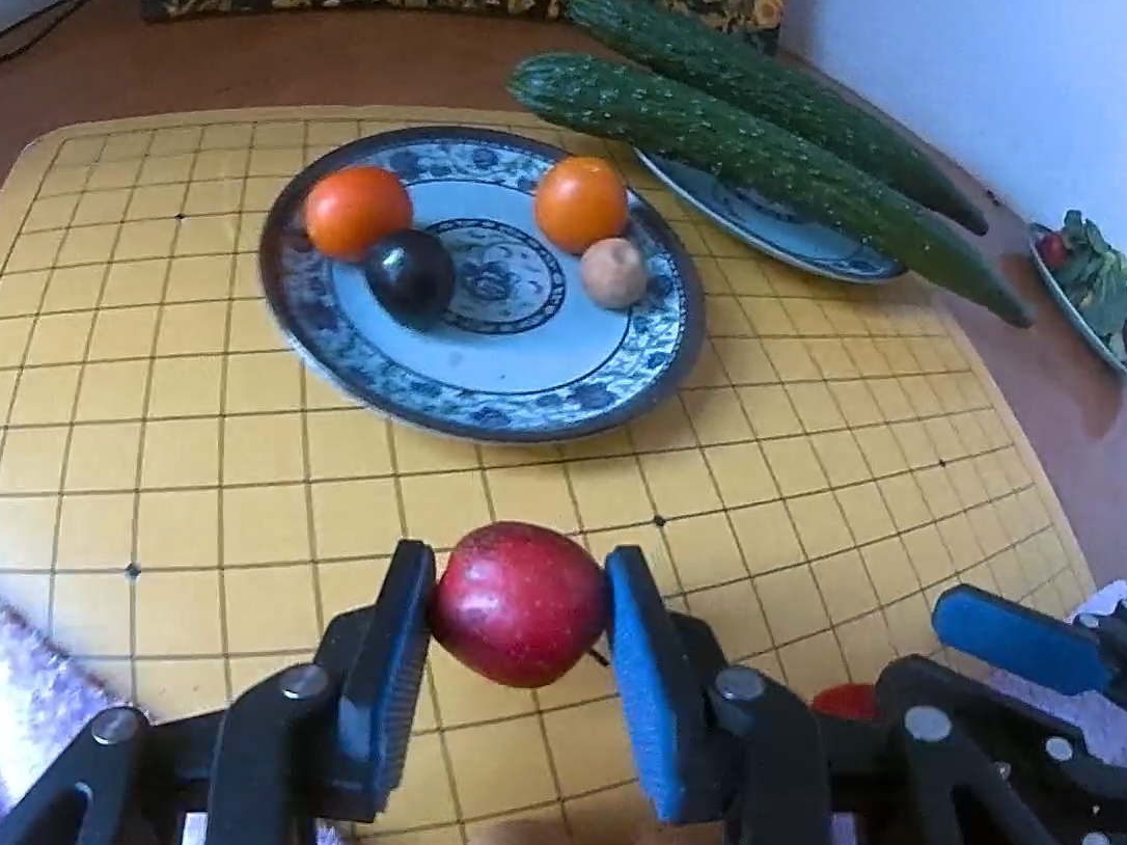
Q: Would the camera flash's light be weaker by the time it reached the small brown fruit seen at (615, 273) than at the red apple seen at (520, 616)?
A: yes
Q: Counting objects from the left edge of the photo, would the small brown fruit seen at (615, 273) be counted before the dark plum seen at (411, 276)?
A: no
Q: Suppose the lens faces north horizontally: is the yellow grid board seen at (800, 458) more to the east or west of the image centre?
A: east
Q: If the small brown fruit seen at (615, 273) slid into the dark plum seen at (411, 276), which way would the dark plum seen at (411, 276) get knocked from the camera's view, right or left?
A: left
Q: Which side should I shove the yellow grid board seen at (800, 458) from, left or right, so it slides out of the frame across the closer side edge?
A: left
